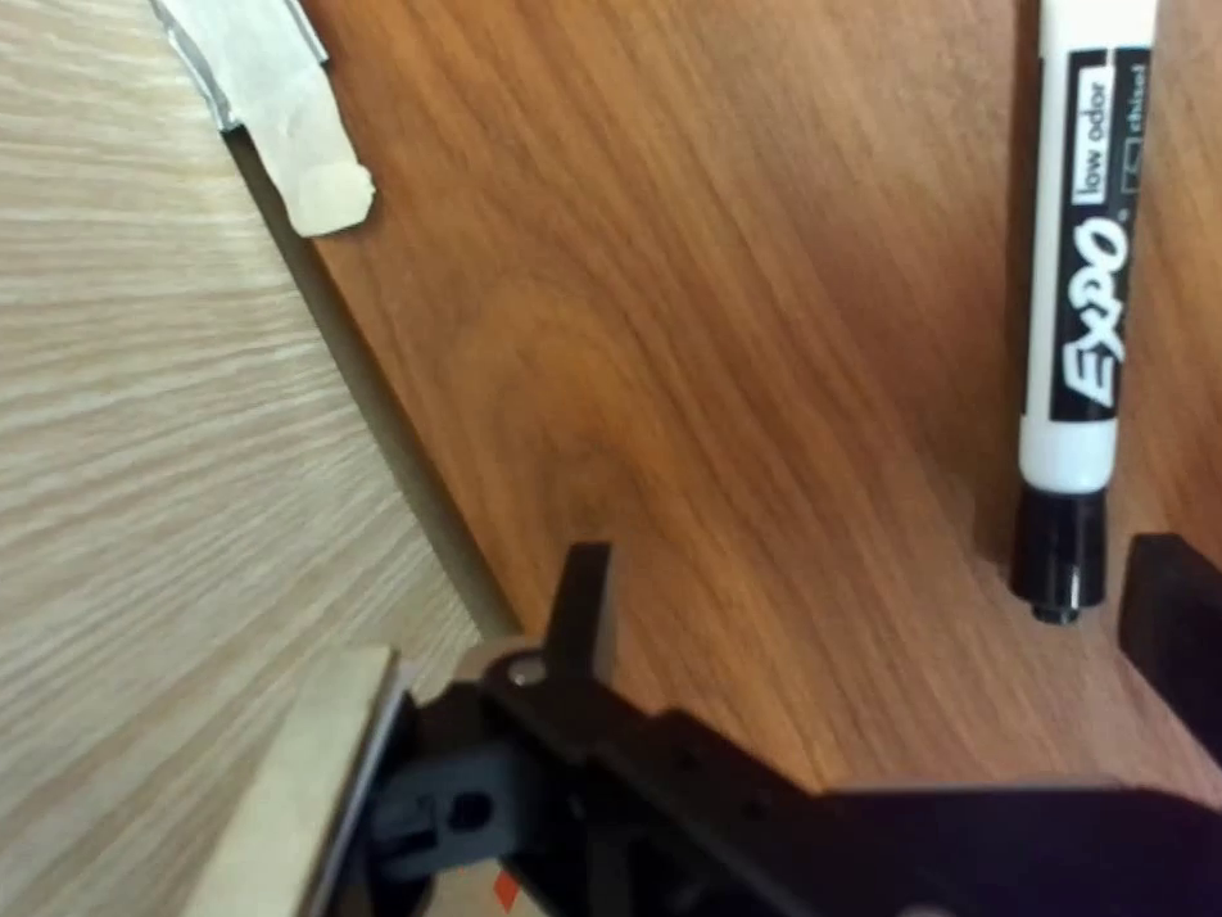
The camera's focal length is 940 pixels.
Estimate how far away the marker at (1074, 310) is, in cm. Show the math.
True span ≈ 1.7 cm
Endpoints: (1028, 308), (1125, 313)
Apparent span = √((1125 − 1028)² + (313 − 308)²) = 97 px
Distance = focal length × true span ÷ apparent span = 940 × 1.7 ÷ 97 = 16.5 cm
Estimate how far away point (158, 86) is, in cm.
18.4
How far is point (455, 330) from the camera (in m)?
0.201
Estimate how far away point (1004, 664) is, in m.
0.204
